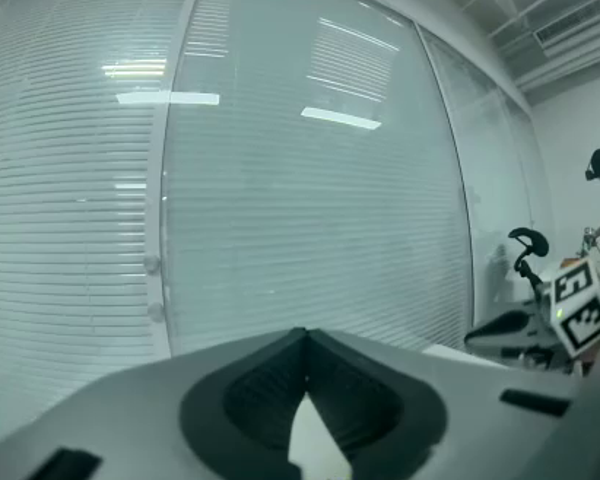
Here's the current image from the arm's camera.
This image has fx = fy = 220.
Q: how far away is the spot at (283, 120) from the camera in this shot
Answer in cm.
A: 52.5cm
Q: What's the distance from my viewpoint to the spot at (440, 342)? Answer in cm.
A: 71.6cm
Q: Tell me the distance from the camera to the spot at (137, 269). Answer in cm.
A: 40.4cm
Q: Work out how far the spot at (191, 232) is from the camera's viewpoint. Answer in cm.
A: 44.7cm
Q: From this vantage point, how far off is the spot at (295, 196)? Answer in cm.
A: 53.1cm
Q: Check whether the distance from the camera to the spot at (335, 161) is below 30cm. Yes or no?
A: no
